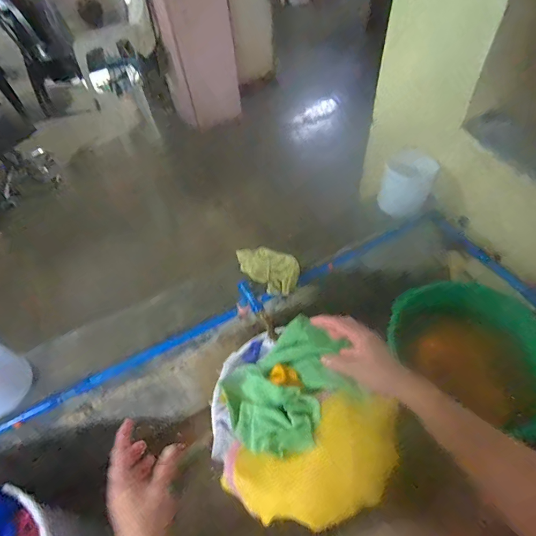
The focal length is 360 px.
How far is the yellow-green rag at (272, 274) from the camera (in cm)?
109.4
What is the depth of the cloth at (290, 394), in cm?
93.1
